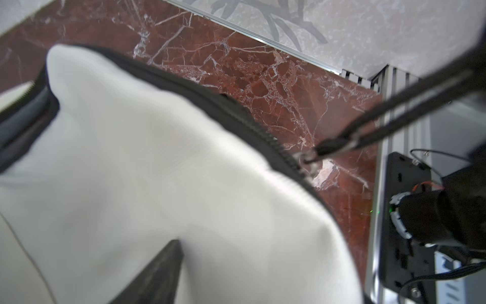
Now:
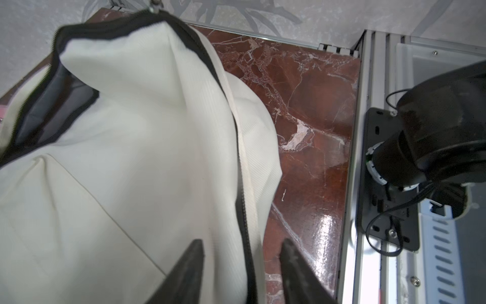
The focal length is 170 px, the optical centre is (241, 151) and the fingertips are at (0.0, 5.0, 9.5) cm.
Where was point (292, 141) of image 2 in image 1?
[318, 178]
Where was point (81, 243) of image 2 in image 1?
out of view
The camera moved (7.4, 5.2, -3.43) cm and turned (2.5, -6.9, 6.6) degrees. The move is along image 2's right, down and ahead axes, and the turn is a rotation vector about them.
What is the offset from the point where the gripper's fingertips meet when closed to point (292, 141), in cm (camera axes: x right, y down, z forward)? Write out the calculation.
In image 1: (318, 178)
Lens distortion: small
Without the rotation = (318, 178) rotated by (-2.5, 6.9, -6.6) degrees = (348, 177)
Parallax in x = 348 - 292 = 56 px
Pixels from centre = 348 - 241 = 107 px
Depth = (focal length * move right - pixels from centre * move ahead) / parallax = (170 * 7.4 - 107 * (-3.43)) / 56 = (1258 - (-367.01)) / 56 = 1625.01 / 56 = 29.0 cm
Right of the camera: about 8.8 cm
Down from the camera: about -1.5 cm
From the fingertips = (right, down, depth) - fingertips = (8.8, -1.5, 29.0) - (0.0, 5.0, 9.5) = (8.8, -6.5, 19.5) cm
Between the fingers? no
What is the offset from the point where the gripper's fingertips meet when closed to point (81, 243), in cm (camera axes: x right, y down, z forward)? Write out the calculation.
In image 1: out of view, so can't triangulate
Estimated depth: about 14.8 cm
Right of the camera: about -14.0 cm
Down from the camera: about 7.5 cm
From the fingertips = (right, down, depth) - fingertips = (-14.0, 7.5, 14.8) - (0.0, 5.0, 9.5) = (-14.0, 2.5, 5.3) cm
Between the fingers? no
